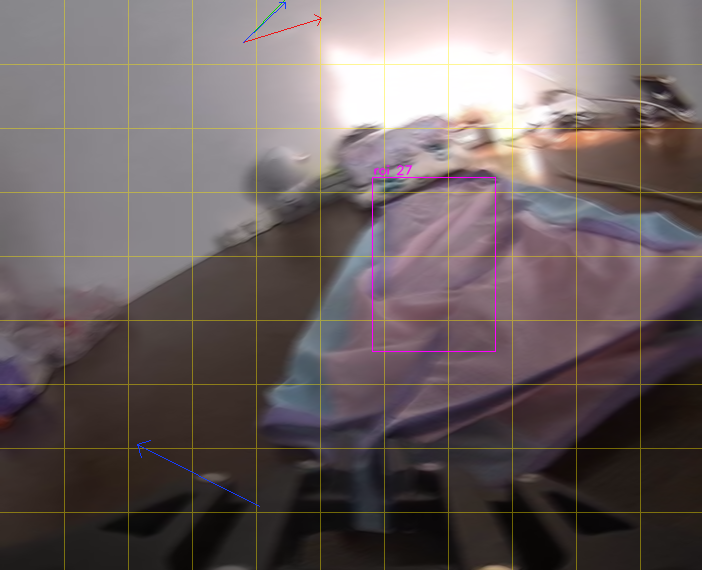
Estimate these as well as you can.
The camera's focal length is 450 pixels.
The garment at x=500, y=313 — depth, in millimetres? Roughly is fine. 199 mm
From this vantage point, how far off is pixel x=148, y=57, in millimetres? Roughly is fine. 720 mm
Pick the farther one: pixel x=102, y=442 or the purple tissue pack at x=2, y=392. the purple tissue pack at x=2, y=392
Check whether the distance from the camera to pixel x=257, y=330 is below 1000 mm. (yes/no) yes
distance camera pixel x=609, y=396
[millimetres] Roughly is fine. 147 mm
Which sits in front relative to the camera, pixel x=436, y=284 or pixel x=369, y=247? pixel x=436, y=284
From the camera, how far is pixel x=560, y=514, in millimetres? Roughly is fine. 68 mm
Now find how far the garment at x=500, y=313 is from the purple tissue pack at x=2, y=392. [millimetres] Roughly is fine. 747 mm
